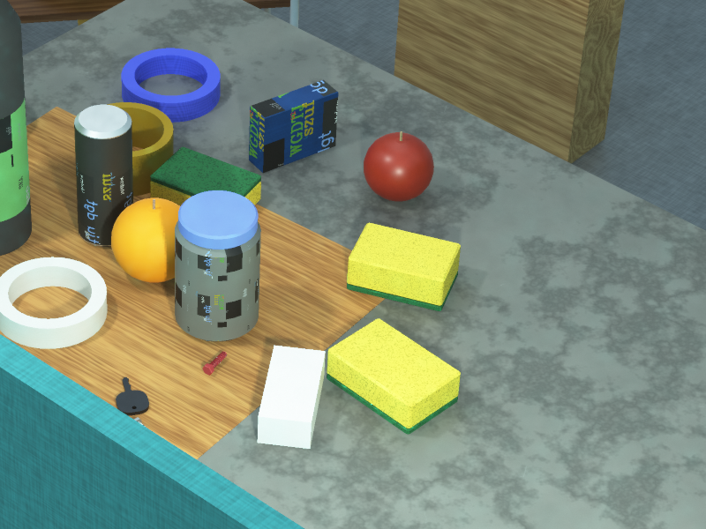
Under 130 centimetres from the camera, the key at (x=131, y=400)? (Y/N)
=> N.
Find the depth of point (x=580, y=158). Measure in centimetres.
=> Roughly 341 centimetres.
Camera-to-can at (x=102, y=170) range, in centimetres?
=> Maybe 205 centimetres.
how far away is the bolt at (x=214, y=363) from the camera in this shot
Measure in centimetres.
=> Close to 197 centimetres.
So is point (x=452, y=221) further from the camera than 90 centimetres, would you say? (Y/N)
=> Y.
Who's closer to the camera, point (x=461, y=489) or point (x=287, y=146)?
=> Pretty sure it's point (x=461, y=489).
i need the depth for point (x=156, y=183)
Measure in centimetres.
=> About 215 centimetres from the camera.
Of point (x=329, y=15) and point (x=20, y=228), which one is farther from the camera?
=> The farther one is point (x=329, y=15).
